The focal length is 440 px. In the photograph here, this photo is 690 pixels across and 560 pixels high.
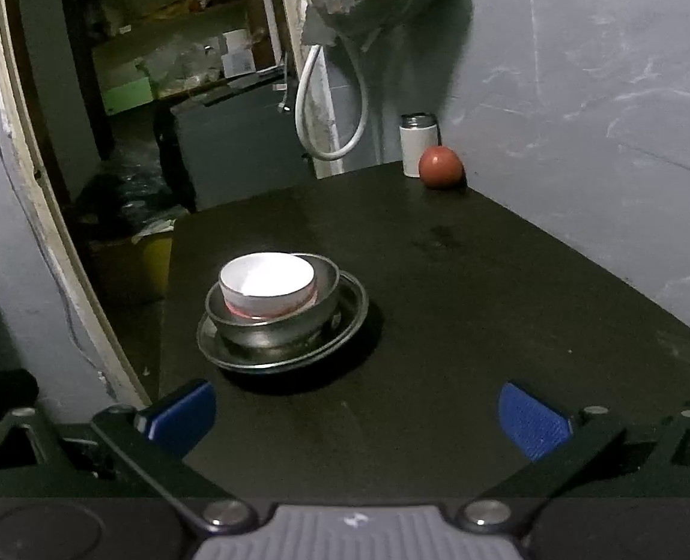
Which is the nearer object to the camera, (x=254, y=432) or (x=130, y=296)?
(x=254, y=432)

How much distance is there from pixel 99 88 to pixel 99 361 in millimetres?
1439

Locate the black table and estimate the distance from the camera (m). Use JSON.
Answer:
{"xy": [472, 308], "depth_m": 0.433}

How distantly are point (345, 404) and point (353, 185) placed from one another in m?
0.511

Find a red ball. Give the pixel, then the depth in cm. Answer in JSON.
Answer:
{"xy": [439, 167], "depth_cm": 68.5}

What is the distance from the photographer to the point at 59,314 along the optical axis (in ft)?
3.363

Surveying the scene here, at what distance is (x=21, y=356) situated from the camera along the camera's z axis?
40.49 inches

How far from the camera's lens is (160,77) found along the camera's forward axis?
6.208 feet

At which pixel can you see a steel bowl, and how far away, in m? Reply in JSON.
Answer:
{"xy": [232, 320], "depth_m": 0.384}

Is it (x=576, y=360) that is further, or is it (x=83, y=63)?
(x=83, y=63)

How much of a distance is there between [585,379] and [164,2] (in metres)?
2.258

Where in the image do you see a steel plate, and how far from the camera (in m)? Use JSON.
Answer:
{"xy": [353, 323], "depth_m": 0.388}

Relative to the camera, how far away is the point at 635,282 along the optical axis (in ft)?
1.335

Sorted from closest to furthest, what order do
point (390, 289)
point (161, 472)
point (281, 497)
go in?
point (161, 472) → point (281, 497) → point (390, 289)

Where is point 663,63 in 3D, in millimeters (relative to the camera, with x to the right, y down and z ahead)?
(277, -188, 282)

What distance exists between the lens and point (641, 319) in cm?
36.3

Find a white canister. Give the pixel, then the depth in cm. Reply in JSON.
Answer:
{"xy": [417, 138], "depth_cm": 73.7}

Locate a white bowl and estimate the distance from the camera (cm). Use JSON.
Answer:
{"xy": [263, 282], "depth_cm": 39.2}

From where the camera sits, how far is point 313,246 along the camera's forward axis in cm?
60.5

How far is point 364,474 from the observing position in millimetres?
292

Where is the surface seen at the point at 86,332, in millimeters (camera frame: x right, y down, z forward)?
(-717, 150, 1082)

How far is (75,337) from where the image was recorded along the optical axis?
1071 mm

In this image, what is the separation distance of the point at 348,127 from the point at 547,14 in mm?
693
